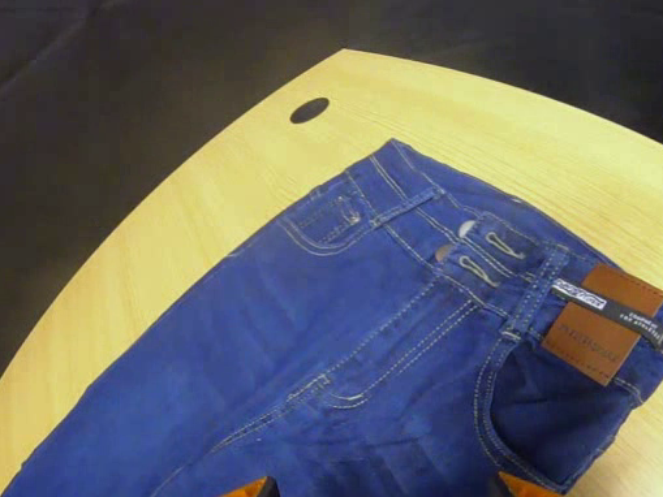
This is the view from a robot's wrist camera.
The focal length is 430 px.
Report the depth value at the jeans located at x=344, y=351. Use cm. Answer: 24.2 centimeters
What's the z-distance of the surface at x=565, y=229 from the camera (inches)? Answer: 9.0 inches
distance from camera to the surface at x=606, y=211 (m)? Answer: 0.225 meters
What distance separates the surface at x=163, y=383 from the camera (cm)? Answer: 31.8 centimeters
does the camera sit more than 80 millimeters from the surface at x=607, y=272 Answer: yes
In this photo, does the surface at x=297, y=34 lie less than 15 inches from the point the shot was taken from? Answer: no
